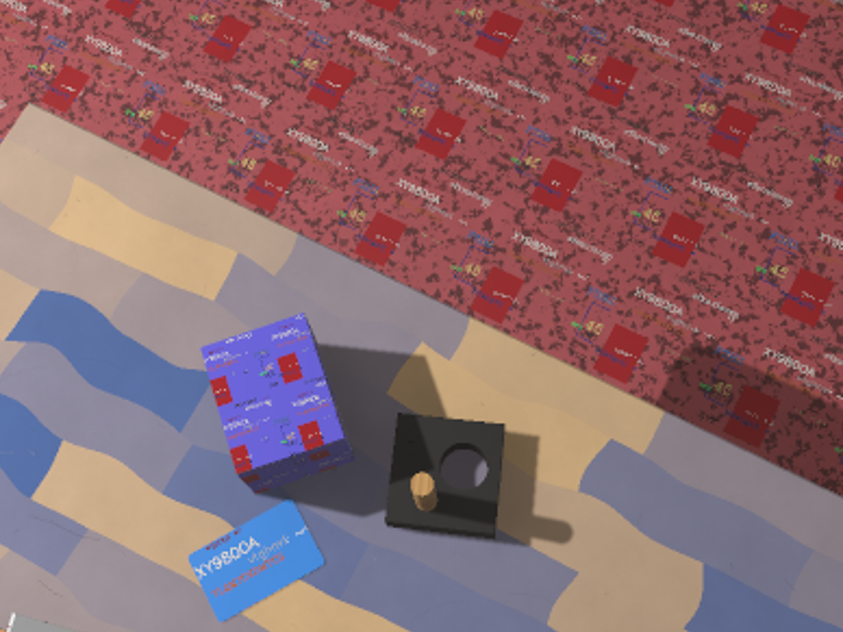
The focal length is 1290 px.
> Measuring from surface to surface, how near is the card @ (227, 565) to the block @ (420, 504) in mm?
51 mm
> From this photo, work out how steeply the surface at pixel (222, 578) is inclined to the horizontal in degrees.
0°
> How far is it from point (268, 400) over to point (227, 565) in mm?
131 mm
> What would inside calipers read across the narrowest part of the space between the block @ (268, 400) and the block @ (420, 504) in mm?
29 mm
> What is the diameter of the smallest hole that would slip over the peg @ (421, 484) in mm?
16 mm
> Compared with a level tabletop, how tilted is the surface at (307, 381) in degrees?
0°
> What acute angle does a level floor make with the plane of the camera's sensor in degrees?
19°
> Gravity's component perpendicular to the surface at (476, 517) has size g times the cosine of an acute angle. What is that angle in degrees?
0°
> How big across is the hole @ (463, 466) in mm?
34 mm
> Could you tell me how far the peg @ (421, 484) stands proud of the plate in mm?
58 mm
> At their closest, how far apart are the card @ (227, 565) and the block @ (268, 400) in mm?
11 mm
